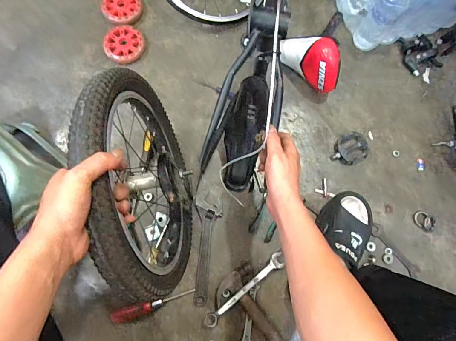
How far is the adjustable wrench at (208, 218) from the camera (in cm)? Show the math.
Edges: (207, 191), (205, 306)
Actual size across the line of sight ≈ 26.1 cm
Size in the image = √((207 − 205)² + (306 − 191)²) = 115 px
Focal length ≈ 310 px
Distance = focal length × actual size ÷ size in the image = 310 × 26.1 ÷ 115 = 70.4 cm
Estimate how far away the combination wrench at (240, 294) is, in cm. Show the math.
Edges: (207, 327), (283, 255)
Actual size across the line of sight ≈ 22.7 cm
Size in the image = √((283 − 207)² + (327 − 255)²) = 105 px
Distance = focal length × actual size ÷ size in the image = 310 × 22.7 ÷ 105 = 67.0 cm
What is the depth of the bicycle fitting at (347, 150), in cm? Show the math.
Edges: (333, 148), (369, 148)
Actual size across the line of sight ≈ 8.9 cm
Size in the image = 369 − 333 = 36 px
Distance = focal length × actual size ÷ size in the image = 310 × 8.9 ÷ 36 = 76.6 cm
